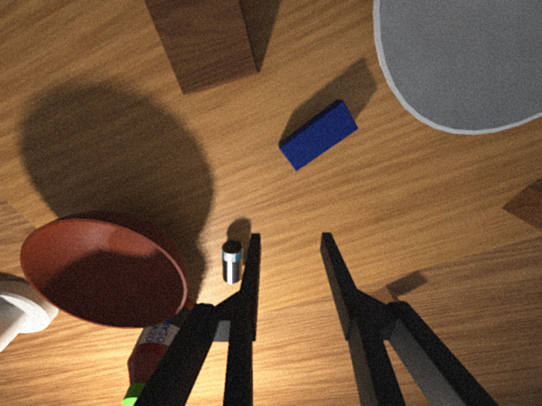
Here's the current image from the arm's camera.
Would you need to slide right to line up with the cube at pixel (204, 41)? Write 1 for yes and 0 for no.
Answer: 0
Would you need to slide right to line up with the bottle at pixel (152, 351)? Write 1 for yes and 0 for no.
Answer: 0
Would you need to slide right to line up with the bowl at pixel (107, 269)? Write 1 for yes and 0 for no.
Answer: 0
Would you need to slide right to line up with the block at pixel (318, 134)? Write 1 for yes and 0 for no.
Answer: 1
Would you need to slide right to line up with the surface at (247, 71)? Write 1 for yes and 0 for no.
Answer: 0
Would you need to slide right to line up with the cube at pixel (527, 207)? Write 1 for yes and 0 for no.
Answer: 1
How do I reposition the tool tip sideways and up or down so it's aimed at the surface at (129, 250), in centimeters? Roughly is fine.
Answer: left 19 cm / down 11 cm
